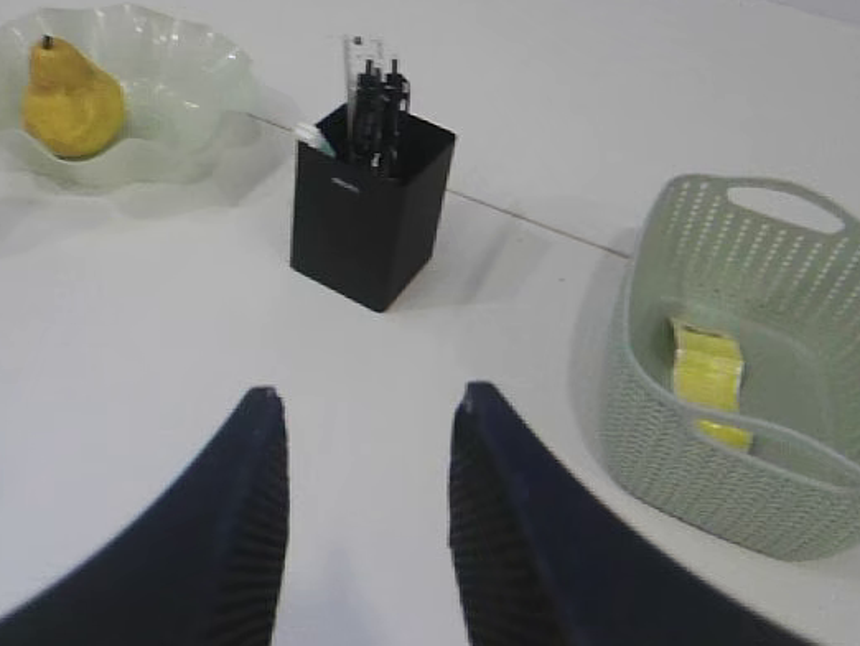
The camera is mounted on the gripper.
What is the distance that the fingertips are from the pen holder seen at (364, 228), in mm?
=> Close to 359 mm.
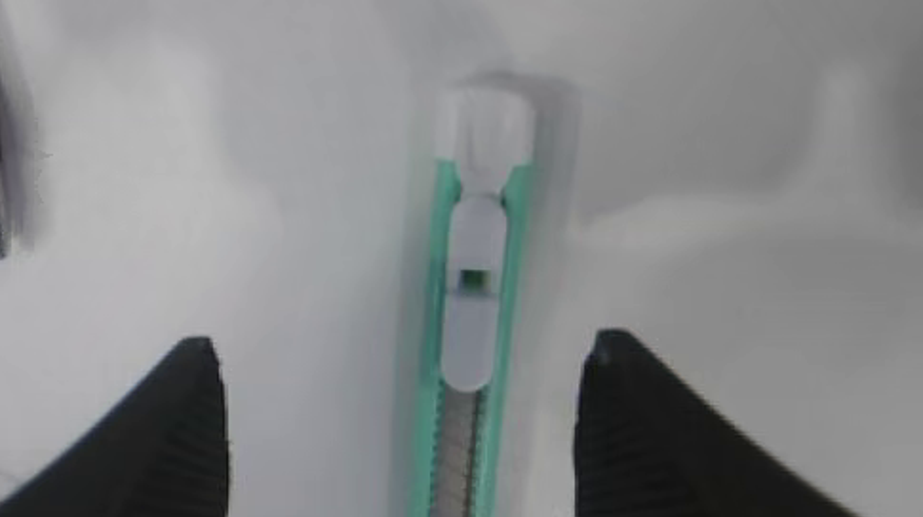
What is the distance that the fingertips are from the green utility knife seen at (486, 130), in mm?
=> Close to 42 mm.
